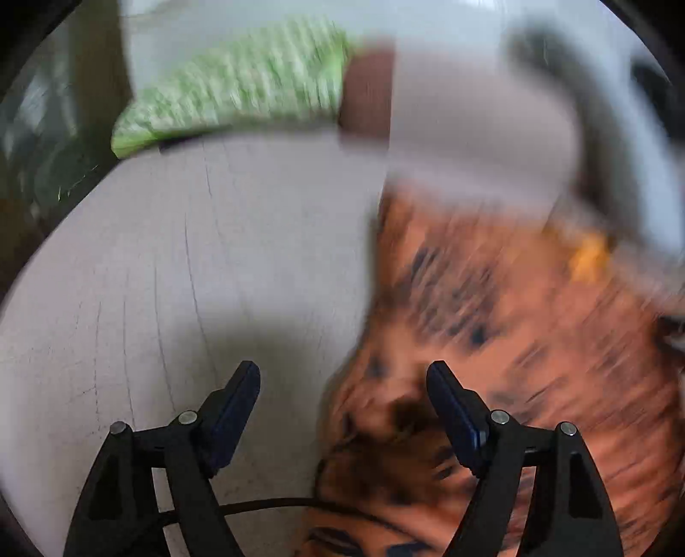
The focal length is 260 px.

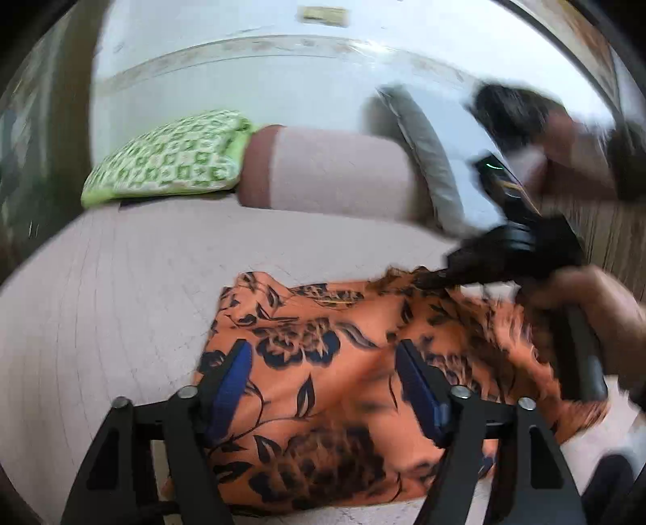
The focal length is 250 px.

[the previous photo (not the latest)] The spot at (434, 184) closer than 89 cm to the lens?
yep
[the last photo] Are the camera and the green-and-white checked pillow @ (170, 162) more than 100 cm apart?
nope
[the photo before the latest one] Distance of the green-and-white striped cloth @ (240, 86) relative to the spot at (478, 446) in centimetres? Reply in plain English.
Just about 51 cm.
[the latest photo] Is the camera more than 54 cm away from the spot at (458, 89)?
yep
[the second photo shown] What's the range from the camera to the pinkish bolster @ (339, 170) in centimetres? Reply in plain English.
60 cm, roughly.
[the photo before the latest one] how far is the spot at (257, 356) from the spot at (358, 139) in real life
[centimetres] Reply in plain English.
I get 38 cm.
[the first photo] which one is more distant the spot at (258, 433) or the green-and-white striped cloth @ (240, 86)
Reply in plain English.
The green-and-white striped cloth @ (240, 86), it's more distant.
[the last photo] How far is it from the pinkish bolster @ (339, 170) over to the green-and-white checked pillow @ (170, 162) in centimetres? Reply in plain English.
approx 45 cm
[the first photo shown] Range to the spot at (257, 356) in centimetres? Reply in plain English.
About 20 cm from the camera.
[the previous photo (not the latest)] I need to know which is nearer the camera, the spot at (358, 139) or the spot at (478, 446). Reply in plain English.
The spot at (478, 446), it seems.
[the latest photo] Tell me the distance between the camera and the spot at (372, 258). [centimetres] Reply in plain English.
47 cm, roughly.
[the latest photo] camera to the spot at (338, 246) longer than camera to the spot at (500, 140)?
nope
